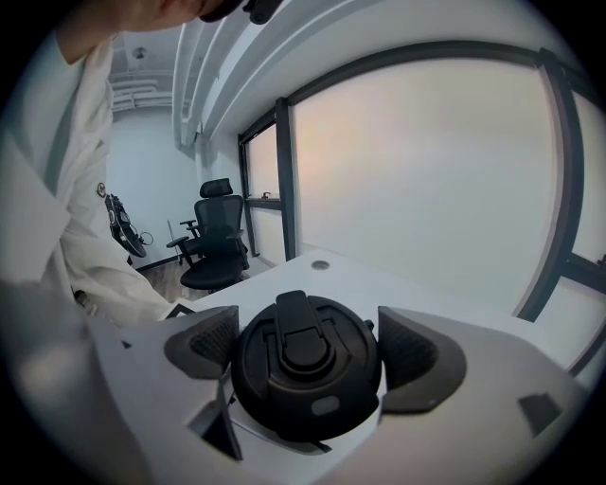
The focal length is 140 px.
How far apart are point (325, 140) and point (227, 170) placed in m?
1.415

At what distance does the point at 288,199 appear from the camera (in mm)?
1183

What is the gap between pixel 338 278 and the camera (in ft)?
1.416

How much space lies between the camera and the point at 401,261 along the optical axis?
0.689 metres

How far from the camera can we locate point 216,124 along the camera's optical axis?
1407mm

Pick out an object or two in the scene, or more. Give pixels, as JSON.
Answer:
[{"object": "lid", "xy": [305, 373]}]

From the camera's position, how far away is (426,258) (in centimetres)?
58.6

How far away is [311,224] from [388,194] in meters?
0.627

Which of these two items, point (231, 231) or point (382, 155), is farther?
point (231, 231)

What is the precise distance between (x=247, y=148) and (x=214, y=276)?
1.546m

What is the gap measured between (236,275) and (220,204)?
0.745m

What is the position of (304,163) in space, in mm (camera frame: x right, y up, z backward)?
(6, 576, -1024)

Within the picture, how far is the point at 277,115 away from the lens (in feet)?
3.144

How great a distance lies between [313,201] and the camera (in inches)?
41.68

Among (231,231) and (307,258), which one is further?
(231,231)

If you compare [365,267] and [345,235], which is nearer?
[365,267]

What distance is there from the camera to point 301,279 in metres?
0.437

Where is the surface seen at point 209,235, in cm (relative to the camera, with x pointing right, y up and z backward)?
(-97.6, 3.2, -133.6)
